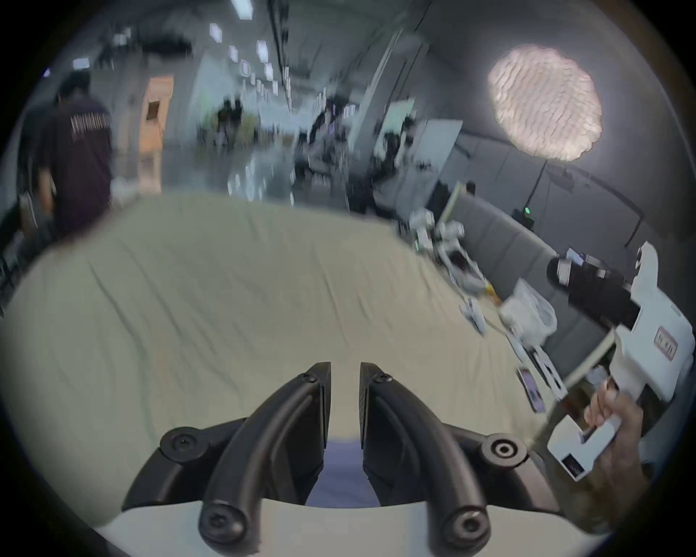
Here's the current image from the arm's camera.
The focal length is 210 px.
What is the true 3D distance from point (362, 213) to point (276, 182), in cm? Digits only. 168.4
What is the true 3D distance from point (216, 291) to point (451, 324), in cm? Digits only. 63.3
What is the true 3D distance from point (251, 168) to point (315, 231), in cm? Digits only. 392.5
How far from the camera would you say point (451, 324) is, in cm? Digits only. 56.5
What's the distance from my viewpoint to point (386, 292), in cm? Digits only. 58.6
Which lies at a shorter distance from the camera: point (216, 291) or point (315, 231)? point (216, 291)
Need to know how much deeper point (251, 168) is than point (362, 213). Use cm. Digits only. 88.5
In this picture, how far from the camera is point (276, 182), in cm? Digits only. 311.6
